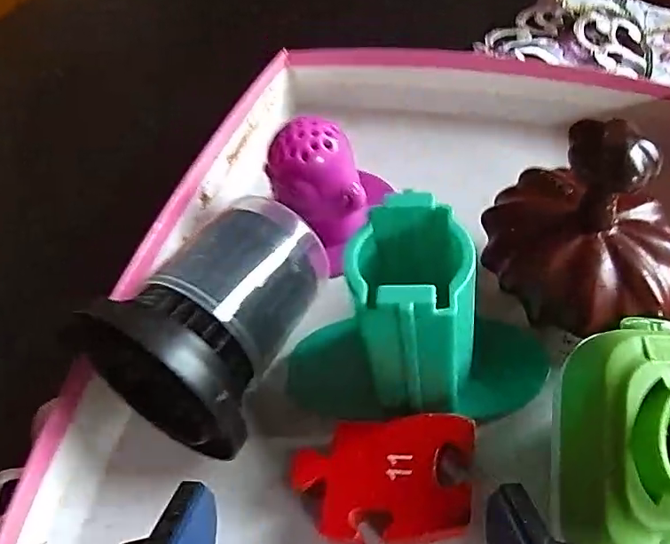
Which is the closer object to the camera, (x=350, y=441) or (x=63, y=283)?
(x=350, y=441)

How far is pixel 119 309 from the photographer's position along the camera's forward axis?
0.423 feet

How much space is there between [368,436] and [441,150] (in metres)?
0.134

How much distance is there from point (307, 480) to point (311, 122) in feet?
0.371

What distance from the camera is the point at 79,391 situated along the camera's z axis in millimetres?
150

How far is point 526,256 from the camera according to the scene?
0.472 ft

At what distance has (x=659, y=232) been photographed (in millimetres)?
142

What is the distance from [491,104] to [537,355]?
0.413ft

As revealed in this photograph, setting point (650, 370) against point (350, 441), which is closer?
point (650, 370)

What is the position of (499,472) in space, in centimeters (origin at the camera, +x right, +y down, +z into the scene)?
(4.5, 5.4, 13.8)

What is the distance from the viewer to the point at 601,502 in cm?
9.6

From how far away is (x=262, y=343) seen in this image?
5.67 inches

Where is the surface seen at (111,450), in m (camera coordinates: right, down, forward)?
(-0.074, 0.057, 0.162)

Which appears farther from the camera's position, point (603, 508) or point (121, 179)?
point (121, 179)

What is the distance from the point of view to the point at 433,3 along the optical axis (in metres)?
0.326

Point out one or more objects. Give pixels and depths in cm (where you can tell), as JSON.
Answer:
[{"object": "black lens-like cylinder", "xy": [193, 331], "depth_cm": 13.0}, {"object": "teal holder", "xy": [414, 304], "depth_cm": 10.9}, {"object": "pink-rimmed box", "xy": [140, 265]}, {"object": "brown pumpkin", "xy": [592, 251], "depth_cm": 13.5}]

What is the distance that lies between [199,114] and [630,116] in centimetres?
21.4

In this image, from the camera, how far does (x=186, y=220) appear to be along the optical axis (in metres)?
0.197
